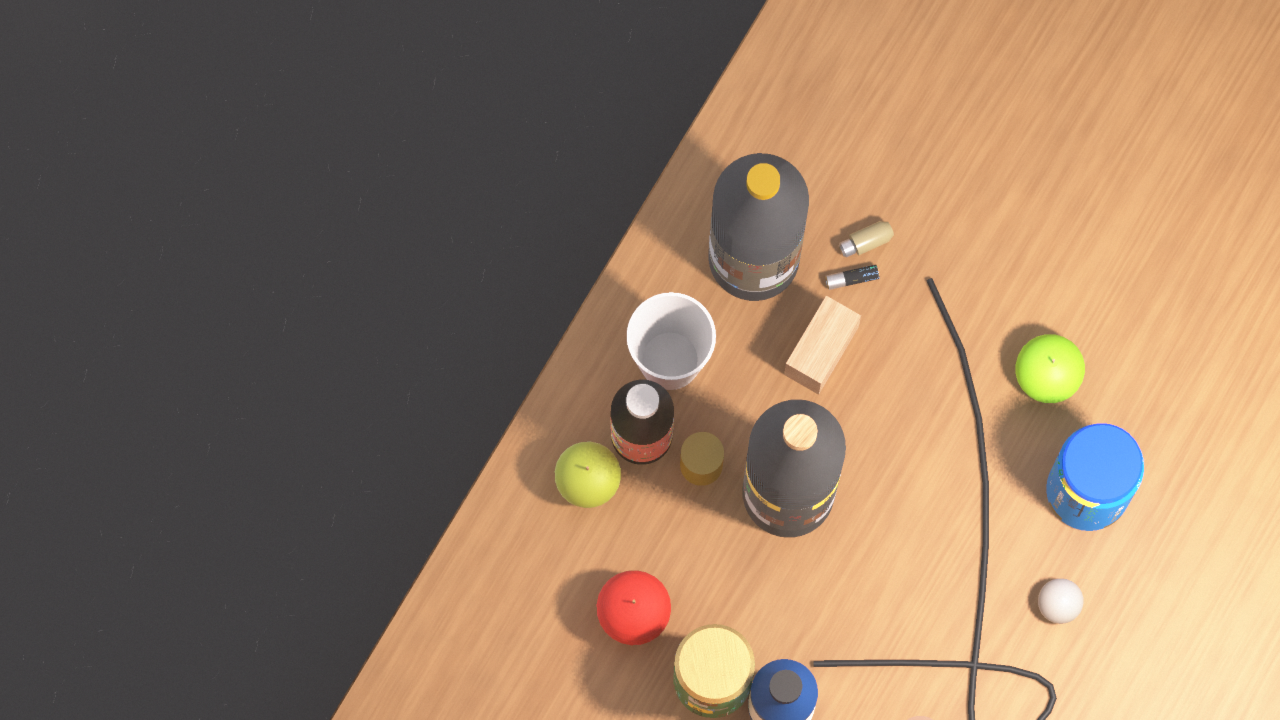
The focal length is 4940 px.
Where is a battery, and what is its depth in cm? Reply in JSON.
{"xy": [852, 277], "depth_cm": 471.7}
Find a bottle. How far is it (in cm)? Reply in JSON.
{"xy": [757, 226], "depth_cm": 447.7}
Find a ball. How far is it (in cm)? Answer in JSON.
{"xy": [1060, 601], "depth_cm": 462.6}
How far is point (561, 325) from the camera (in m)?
5.475
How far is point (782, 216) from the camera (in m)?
4.476
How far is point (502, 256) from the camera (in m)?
5.490
